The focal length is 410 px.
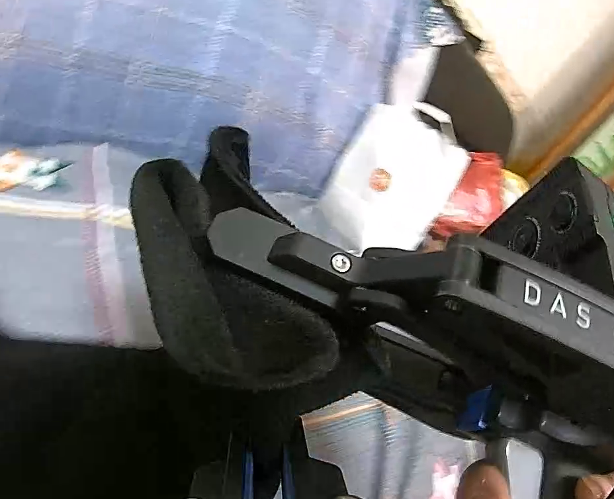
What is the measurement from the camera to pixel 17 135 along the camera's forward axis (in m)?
0.32

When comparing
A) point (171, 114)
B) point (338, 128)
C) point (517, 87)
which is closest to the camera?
point (171, 114)

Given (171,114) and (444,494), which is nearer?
(444,494)

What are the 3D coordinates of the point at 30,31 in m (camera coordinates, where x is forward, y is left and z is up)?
(0.272, 0.241, 0.219)

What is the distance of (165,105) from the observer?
1.332 feet

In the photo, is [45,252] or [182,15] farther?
[182,15]

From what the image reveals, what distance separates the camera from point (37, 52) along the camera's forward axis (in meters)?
0.29

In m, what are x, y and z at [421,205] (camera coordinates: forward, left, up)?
(0.549, -0.158, 0.064)

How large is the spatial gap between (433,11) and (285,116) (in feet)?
1.14

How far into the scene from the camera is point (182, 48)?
38.4cm

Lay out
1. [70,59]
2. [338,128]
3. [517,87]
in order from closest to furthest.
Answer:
1. [70,59]
2. [338,128]
3. [517,87]

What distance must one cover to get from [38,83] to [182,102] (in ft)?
0.53

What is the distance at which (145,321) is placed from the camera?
0.893 ft

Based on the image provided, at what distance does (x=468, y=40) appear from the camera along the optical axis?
73.8cm

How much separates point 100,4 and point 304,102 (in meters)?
0.29

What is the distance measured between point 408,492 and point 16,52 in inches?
21.89

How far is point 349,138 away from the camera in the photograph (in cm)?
60.6

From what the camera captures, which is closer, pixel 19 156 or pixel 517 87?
pixel 19 156

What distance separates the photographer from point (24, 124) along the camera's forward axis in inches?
12.56

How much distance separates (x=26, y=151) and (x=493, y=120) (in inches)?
36.52

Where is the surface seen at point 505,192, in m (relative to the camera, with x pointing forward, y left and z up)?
(0.674, -0.359, 0.116)

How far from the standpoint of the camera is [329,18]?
47.7 centimetres

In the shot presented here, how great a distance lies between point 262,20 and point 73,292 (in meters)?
0.36
